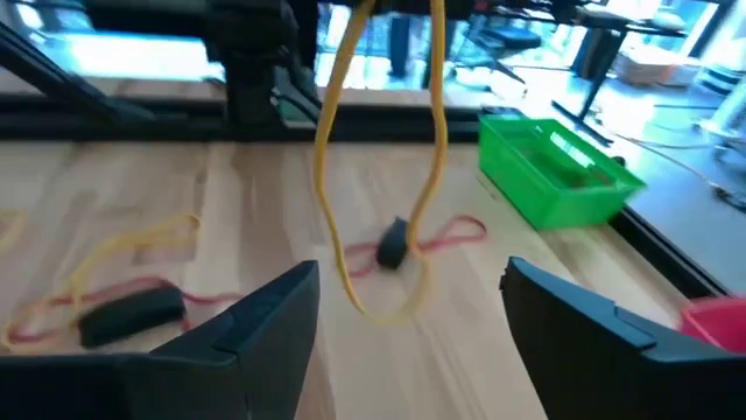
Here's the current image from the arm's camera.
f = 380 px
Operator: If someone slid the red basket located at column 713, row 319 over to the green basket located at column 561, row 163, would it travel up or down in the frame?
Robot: Up.
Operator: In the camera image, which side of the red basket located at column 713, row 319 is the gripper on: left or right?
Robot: Left.
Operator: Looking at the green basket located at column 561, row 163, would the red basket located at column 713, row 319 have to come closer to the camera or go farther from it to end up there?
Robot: Farther.
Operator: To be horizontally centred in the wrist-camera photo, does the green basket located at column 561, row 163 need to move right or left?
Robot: Left.
